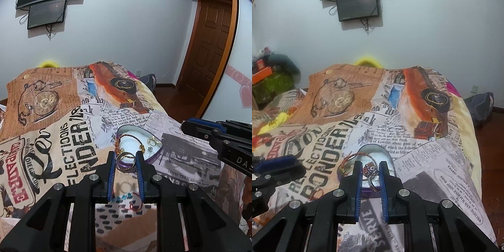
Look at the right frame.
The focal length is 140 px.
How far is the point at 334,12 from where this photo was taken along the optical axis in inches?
39.54

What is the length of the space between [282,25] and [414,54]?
1.560 meters

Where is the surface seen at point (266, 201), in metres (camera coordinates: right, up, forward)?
(-0.088, -0.060, 0.074)

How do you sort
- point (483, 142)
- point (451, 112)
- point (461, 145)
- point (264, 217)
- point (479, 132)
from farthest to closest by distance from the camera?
point (479, 132), point (483, 142), point (451, 112), point (461, 145), point (264, 217)

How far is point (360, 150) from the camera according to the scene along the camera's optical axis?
0.255 m

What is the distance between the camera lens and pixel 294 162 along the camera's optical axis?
15.2 centimetres

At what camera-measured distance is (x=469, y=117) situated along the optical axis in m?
0.517

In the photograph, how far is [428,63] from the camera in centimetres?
123.6

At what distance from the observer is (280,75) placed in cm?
128.1

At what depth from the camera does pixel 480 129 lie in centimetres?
115.3

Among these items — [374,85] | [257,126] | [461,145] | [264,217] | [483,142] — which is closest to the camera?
[264,217]

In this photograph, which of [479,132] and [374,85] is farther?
[479,132]

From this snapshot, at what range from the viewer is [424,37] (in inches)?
42.19

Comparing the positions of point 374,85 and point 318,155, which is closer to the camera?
point 318,155

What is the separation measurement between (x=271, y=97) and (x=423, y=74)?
53.82 inches

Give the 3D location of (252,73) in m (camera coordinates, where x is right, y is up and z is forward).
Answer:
(-1.384, 0.618, 1.032)

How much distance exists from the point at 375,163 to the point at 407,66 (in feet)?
4.222

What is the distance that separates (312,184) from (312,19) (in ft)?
5.208

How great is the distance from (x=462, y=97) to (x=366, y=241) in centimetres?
165.2

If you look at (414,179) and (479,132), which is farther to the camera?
(479,132)

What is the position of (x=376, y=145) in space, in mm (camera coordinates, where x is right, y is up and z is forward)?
(-4, -37, 263)

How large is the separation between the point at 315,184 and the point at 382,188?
197 millimetres

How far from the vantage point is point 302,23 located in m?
1.074
